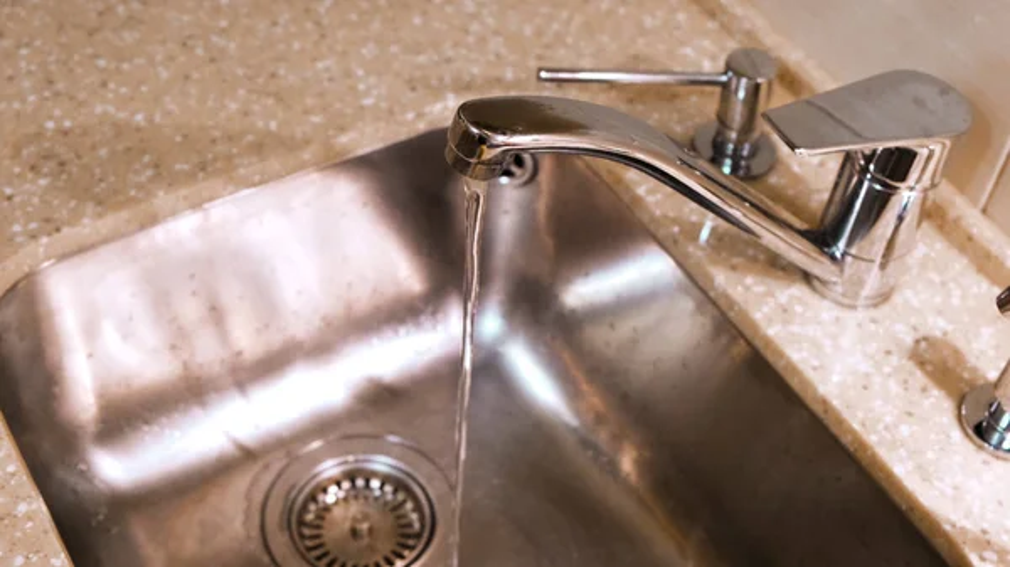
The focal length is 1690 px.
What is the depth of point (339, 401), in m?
1.096
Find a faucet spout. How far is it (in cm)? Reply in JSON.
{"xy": [635, 150], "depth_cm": 84.1}
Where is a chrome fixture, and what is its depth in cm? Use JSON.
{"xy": [825, 121], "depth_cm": 86.3}
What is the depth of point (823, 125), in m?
0.862
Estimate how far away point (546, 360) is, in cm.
110.7
